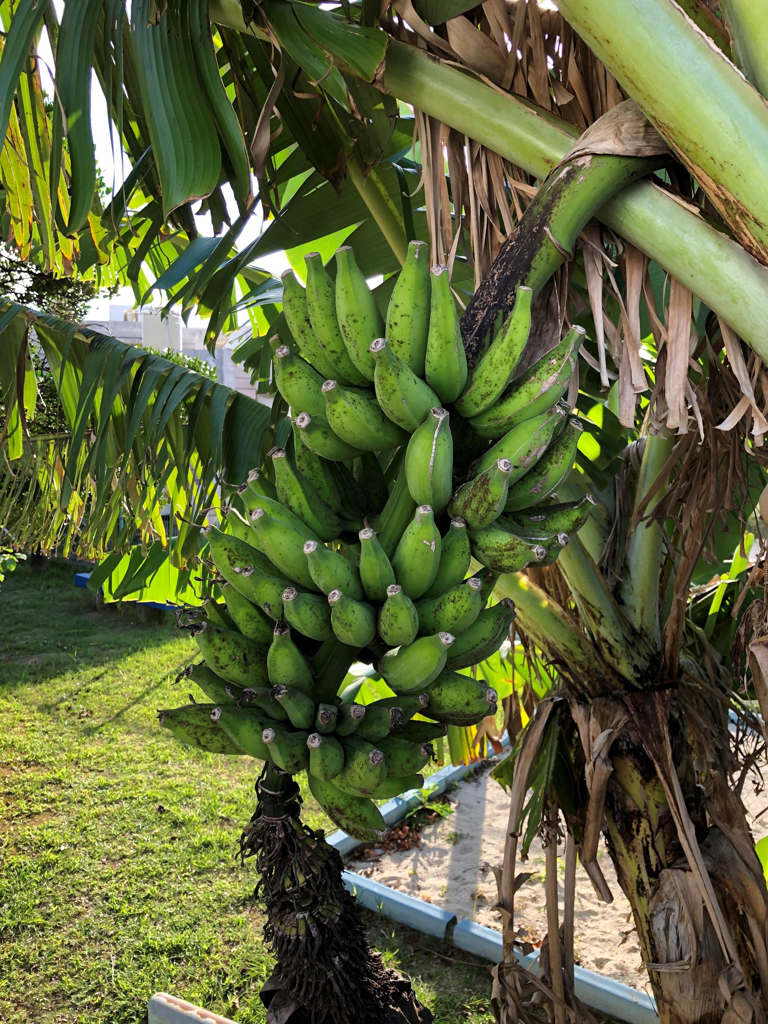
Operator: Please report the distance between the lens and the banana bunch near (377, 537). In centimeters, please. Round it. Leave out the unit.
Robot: 104
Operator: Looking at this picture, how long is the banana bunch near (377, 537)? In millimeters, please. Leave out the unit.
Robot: 540
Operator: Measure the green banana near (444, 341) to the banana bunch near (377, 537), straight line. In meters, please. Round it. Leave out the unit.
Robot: 0.21
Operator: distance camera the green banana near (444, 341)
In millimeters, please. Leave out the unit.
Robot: 997
